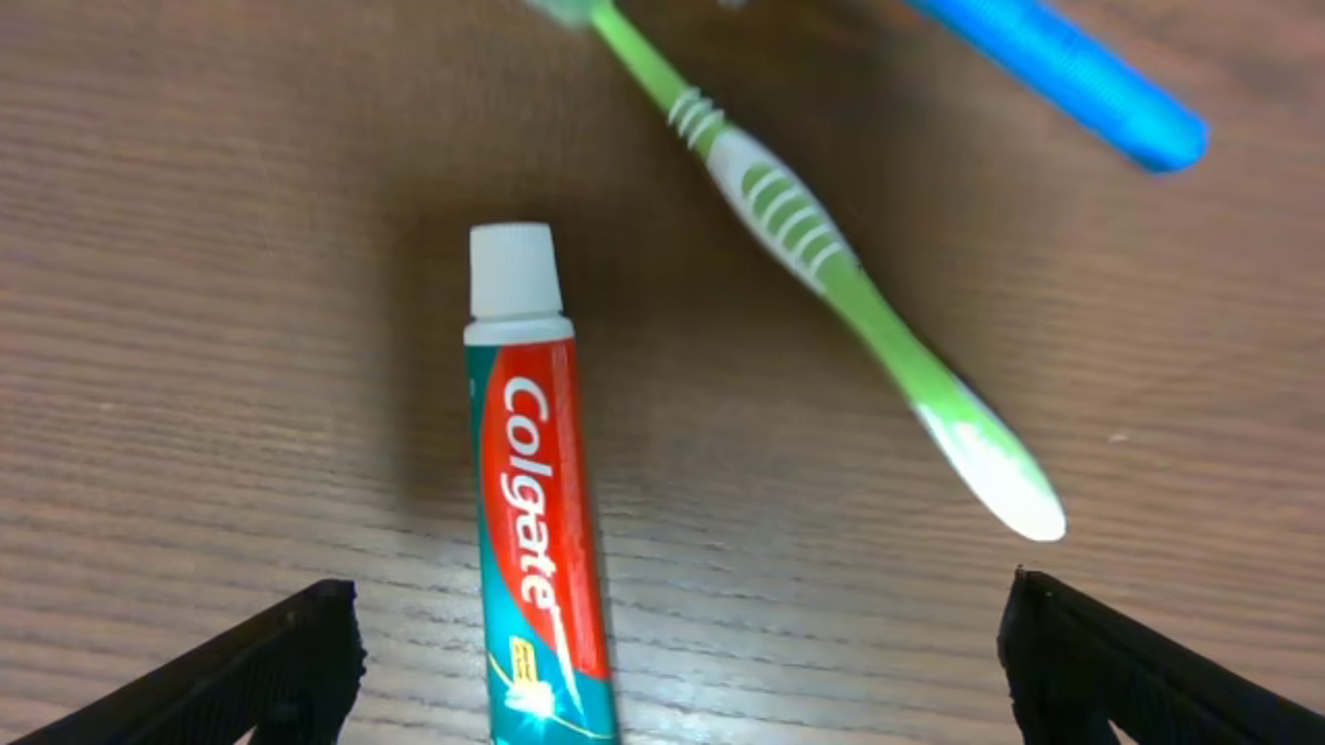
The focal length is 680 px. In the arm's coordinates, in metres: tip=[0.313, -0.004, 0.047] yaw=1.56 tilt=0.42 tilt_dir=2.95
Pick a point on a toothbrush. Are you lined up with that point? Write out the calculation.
Toothbrush: at (829, 290)
Going straight down, the gripper lands at: (643, 511)
Gap right in the picture ≈ 0.039 m
Gap up in the picture ≈ 0.049 m
Picture right, in the arm's axes = (cos(yaw), sin(yaw)) = (cos(1.56), sin(1.56)) = (0.011, 1.000)
Picture up, in the arm's axes = (-sin(yaw), cos(yaw)) = (-1.000, 0.011)
Move = gap right × picture right + gap up × picture up = 0.039 × (0.011, 1.000) + 0.049 × (-1.000, 0.011) = (-0.049, 0.040) m
Target = tip + move = (0.313, -0.004) + (-0.049, 0.040) = (0.264, 0.036) m
Distance to move = √((-0.049)² + 0.040²) = 0.063 m
Lined up (within 0.02 m)? 0.063 ≥ 0.02, so no
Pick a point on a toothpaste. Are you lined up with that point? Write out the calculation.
Toothpaste: at (535, 549)
Going straight down, the gripper lands at: (643, 511)
Gap right in the picture ≈ -0.022 m
Gap up in the picture ≈ -0.002 m
Picture right, in the arm's axes = (cos(yaw), sin(yaw)) = (cos(1.56), sin(1.56)) = (0.011, 1.000)
Picture up, in the arm's axes = (-sin(yaw), cos(yaw)) = (-1.000, 0.011)
Move = gap right × picture right + gap up × picture up = -0.022 × (0.011, 1.000) + (-0.002) × (-1.000, 0.011) = (0.002, -0.022) m
Target = tip + move = (0.313, -0.004) + (0.002, -0.022) = (0.315, -0.026) m
Distance to move = √(0.002² + (-0.022)²) = 0.022 m
Lined up (within 0.02 m)? 0.022 ≥ 0.02, so no
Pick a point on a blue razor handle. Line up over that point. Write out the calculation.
Blue razor handle: at (1077, 83)
Going straight down, the gripper lands at: (643, 511)
Gap right in the picture ≈ 0.092 m
Gap up in the picture ≈ 0.095 m
Picture right, in the arm's axes = (cos(yaw), sin(yaw)) = (cos(1.56), sin(1.56)) = (0.011, 1.000)
Picture up, in the arm's axes = (-sin(yaw), cos(yaw)) = (-1.000, 0.011)
Move = gap right × picture right + gap up × picture up = 0.092 × (0.011, 1.000) + 0.095 × (-1.000, 0.011) = (-0.094, 0.093) m
Target = tip + move = (0.313, -0.004) + (-0.094, 0.093) = (0.219, 0.089) m
Distance to move = √((-0.094)² + 0.093²) = 0.132 m
Lined up before moving (within 0.02 m)? 0.132 ≥ 0.02, so no
